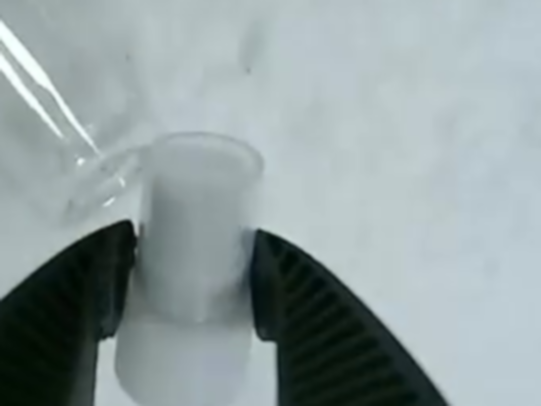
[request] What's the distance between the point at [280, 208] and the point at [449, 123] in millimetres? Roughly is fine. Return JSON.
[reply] {"result_mm": 55}
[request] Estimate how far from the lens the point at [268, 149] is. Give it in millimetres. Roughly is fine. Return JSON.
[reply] {"result_mm": 212}
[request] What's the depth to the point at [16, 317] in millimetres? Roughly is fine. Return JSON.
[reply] {"result_mm": 105}
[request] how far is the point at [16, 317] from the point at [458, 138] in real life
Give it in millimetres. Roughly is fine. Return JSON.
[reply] {"result_mm": 147}
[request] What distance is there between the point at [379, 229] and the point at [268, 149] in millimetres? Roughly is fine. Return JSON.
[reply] {"result_mm": 44}
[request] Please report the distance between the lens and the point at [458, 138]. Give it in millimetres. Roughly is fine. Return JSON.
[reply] {"result_mm": 213}
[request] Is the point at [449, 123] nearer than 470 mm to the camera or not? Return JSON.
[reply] {"result": true}
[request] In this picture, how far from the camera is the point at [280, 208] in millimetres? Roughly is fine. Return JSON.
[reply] {"result_mm": 221}
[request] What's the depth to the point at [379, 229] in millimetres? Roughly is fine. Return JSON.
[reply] {"result_mm": 227}
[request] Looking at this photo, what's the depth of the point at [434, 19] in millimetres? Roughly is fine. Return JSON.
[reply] {"result_mm": 197}
